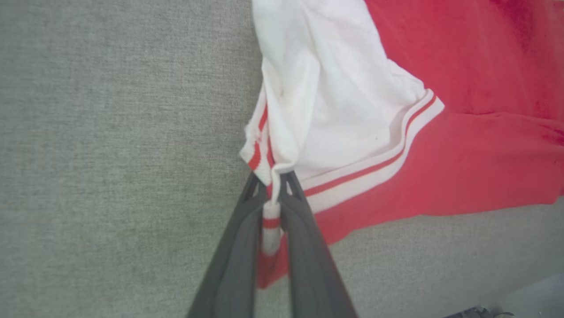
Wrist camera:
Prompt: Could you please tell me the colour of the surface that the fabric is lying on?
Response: The surface is grey.

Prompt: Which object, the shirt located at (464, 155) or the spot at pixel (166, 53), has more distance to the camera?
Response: The shirt located at (464, 155)

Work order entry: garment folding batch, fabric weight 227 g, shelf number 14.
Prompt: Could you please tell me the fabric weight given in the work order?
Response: 227 g

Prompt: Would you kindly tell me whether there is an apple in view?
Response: No, there is no apple in view.

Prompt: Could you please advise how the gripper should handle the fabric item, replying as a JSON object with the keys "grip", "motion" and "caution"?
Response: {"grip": "Pinch a fold of the cloth firmly but gently", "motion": "Lift slowly and smoothly", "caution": "Avoid snagging or overstretching the fabric"}

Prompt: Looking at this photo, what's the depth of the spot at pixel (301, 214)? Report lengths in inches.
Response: 2.9 in

